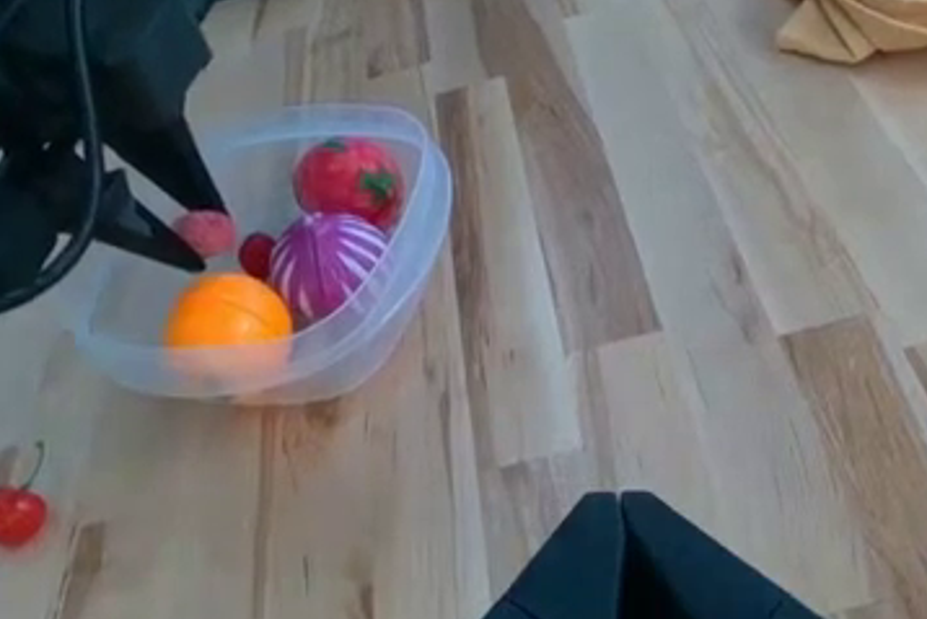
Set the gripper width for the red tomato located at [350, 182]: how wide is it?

roughly 5.1 centimeters

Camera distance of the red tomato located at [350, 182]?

That's 39.2 centimeters.

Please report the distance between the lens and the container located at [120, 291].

About 42.3 centimeters from the camera.

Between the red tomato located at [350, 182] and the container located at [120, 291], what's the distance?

About 13.6 centimeters apart.

